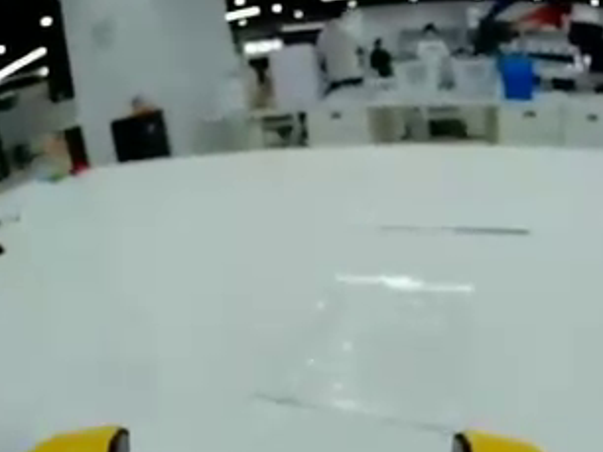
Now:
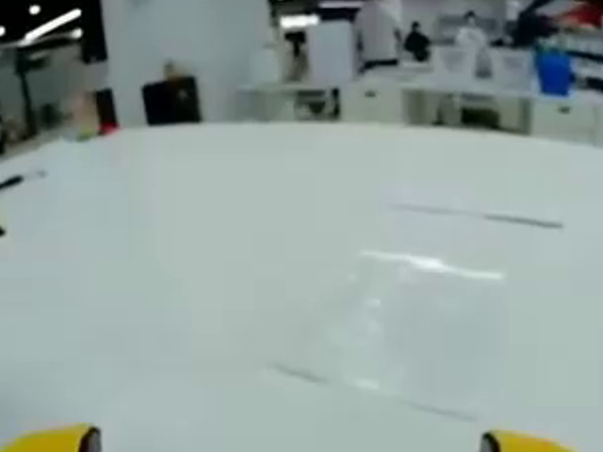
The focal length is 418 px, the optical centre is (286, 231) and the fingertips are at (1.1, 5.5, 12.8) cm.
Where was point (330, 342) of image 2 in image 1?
[308, 367]
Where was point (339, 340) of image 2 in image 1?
[317, 364]
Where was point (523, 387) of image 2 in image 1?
[498, 394]
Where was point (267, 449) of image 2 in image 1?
out of view
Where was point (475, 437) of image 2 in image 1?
[448, 438]
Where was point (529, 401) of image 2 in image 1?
[505, 407]
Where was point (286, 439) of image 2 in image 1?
out of view
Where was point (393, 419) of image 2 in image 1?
[372, 436]
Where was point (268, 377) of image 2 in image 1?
[250, 406]
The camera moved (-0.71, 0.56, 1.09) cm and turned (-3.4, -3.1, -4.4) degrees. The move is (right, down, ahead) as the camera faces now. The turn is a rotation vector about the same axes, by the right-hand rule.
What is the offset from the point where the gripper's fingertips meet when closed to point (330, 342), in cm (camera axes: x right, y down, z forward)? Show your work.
In image 1: (308, 367)
Lens distortion: small
With the camera's turn undone = (308, 367) rotated by (3.4, 3.1, 4.4) degrees = (321, 343)
Disparity in x = 321 - 330 = -9 px, too small to triangulate
Estimated depth ≈ 35.1 cm
Right of the camera ≈ 3.8 cm
Down from the camera ≈ 9.6 cm
From the fingertips = (right, down, depth) - fingertips = (3.8, 9.6, 35.1) - (1.1, 5.5, 12.8) = (2.7, 4.1, 22.3) cm
Would the fingertips close on that exact spot? no
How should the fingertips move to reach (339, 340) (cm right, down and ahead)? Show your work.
In image 1: (317, 364)
Lens distortion: small
With the camera's turn undone = (317, 364) rotated by (3.4, 3.1, 4.4) degrees = (330, 341)
Disparity in x = 330 - 339 = -9 px, too small to triangulate
Estimated depth ≈ 35.2 cm
Right of the camera ≈ 4.6 cm
Down from the camera ≈ 9.4 cm
From the fingertips = (right, down, depth) - fingertips = (4.6, 9.4, 35.2) - (1.1, 5.5, 12.8) = (3.5, 3.9, 22.4) cm
Would the fingertips close on that exact spot? no
